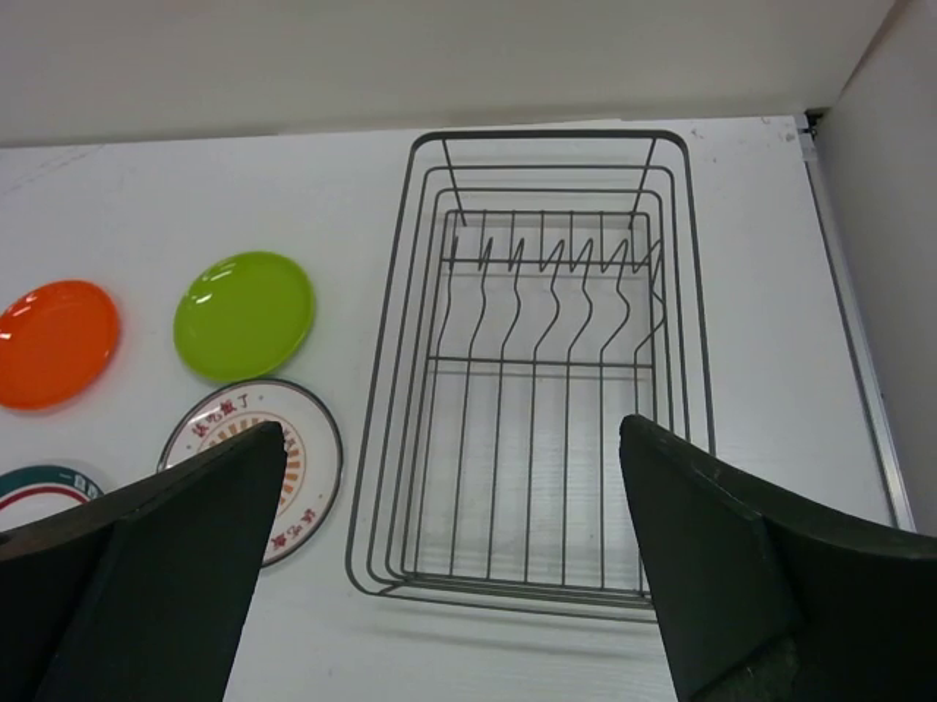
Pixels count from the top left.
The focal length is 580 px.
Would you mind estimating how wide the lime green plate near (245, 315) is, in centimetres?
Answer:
15.0 cm
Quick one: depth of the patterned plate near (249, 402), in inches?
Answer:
22.0 in
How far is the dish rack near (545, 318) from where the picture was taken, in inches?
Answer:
22.4 in
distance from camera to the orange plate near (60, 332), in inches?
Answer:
24.5 in
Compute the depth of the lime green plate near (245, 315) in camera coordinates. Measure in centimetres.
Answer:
60.4 cm
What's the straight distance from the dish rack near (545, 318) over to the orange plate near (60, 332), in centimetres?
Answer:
52.3 cm
